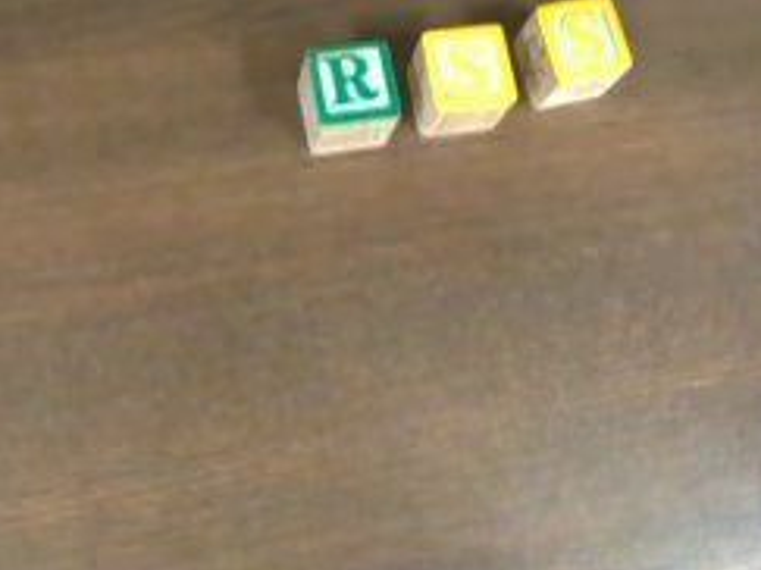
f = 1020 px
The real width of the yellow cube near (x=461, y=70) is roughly 1.4 inches.
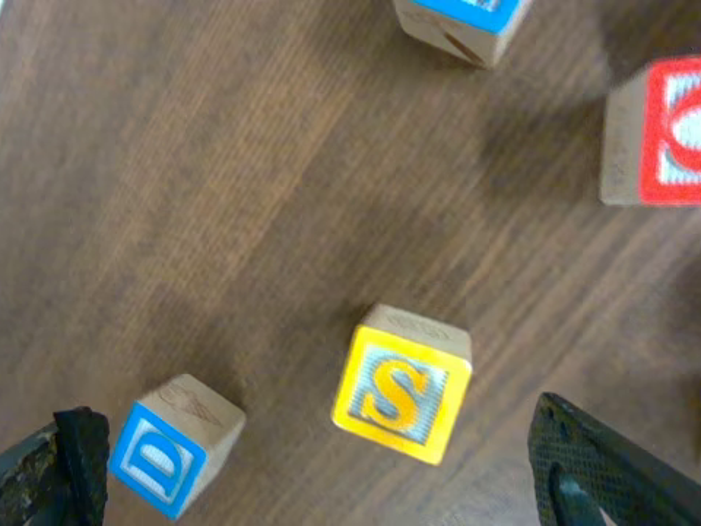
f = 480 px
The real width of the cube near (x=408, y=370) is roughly 1.3 inches.
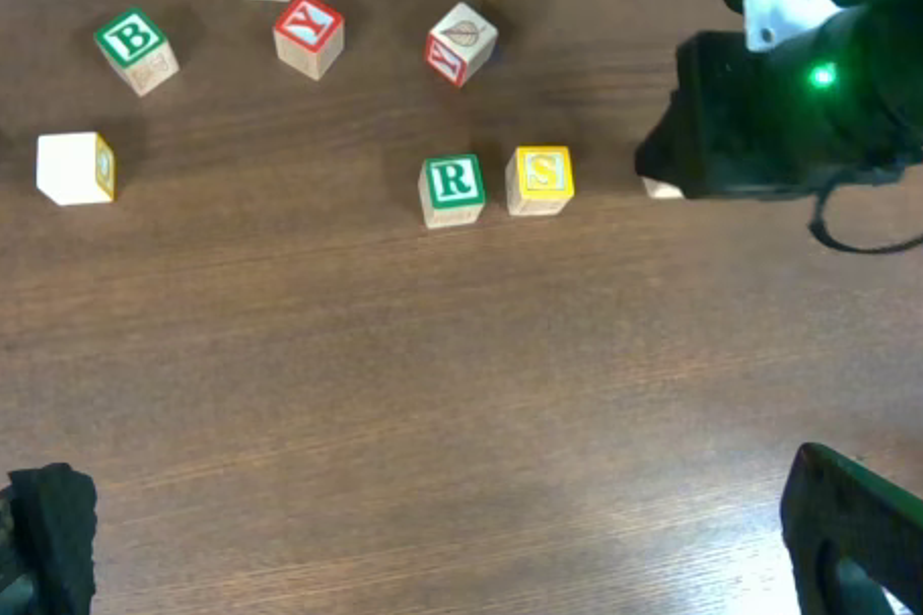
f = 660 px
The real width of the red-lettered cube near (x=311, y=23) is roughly 1.5 inches.
